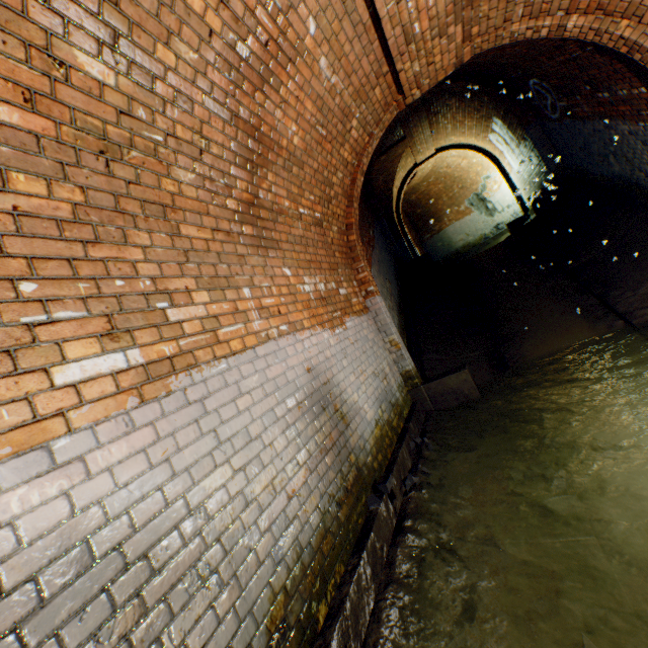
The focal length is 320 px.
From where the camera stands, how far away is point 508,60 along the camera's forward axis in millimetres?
6340

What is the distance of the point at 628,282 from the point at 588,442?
3224 millimetres

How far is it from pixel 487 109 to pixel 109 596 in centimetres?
1282

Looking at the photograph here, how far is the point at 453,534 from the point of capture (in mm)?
2650

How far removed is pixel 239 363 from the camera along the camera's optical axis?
2.19 meters

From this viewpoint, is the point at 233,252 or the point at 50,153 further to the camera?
the point at 233,252

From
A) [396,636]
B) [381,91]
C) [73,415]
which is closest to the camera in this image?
[73,415]

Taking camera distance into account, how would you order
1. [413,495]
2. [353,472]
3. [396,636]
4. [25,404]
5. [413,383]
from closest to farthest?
[25,404], [396,636], [353,472], [413,495], [413,383]

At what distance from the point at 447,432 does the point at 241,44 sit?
4635mm

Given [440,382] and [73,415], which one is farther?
[440,382]

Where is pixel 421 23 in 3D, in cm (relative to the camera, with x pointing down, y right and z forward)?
(-319, 104, 344)

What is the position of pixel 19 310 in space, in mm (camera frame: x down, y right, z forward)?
(-53, -1177, 1254)

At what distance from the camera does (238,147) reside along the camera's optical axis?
2680mm

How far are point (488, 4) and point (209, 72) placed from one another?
355 cm

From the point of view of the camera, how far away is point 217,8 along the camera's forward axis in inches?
83.8

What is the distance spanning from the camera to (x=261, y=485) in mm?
1924

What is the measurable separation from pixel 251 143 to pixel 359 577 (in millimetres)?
3427

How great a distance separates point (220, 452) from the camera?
178cm

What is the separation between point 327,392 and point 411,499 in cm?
129

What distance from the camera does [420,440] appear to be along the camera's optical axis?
4.05 meters

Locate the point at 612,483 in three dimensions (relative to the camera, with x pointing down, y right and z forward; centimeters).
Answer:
(136, 246, 277)

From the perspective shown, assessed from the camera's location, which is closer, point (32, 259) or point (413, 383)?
point (32, 259)

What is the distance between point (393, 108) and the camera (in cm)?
473
